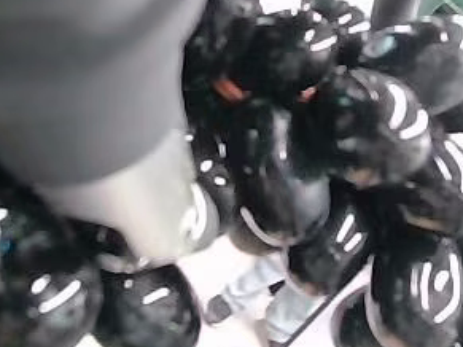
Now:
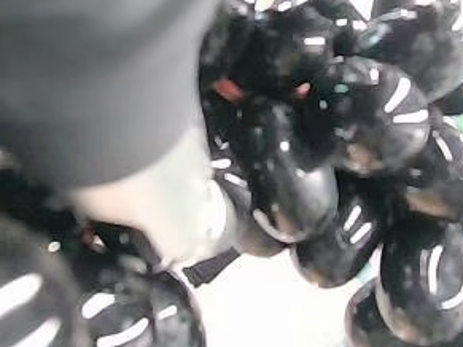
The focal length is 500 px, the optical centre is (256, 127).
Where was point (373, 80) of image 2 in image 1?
moved
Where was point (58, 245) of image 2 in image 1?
moved
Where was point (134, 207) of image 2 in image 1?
on the gripper
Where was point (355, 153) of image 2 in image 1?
moved
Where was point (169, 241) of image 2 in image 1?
on the gripper
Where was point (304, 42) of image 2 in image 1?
moved
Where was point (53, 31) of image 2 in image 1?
on the gripper
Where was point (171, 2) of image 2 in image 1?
on the gripper
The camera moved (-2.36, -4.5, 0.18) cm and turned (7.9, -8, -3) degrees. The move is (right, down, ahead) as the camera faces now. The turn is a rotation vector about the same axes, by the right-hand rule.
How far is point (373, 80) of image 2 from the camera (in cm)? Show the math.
Match in image 1: it moved, so can't triangulate
Depth by eye: about 9.1 cm
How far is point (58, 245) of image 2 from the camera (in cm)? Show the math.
Match in image 1: it moved, so can't triangulate
Depth by eye: about 7.9 cm
